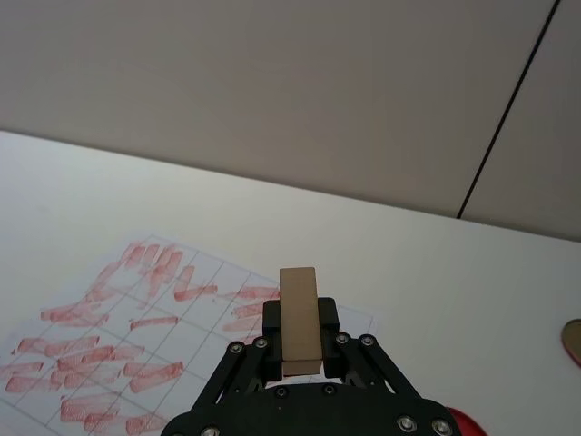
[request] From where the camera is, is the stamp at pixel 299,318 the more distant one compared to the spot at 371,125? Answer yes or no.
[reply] No.
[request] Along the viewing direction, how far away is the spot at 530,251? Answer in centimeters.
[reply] Around 43 centimeters.
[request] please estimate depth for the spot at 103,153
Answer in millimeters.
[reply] Around 526 millimeters.
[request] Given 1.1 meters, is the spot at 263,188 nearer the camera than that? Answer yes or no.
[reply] Yes.
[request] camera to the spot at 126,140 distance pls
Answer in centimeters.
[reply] Around 53 centimeters.
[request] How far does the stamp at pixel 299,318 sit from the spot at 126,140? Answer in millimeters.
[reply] Around 479 millimeters.
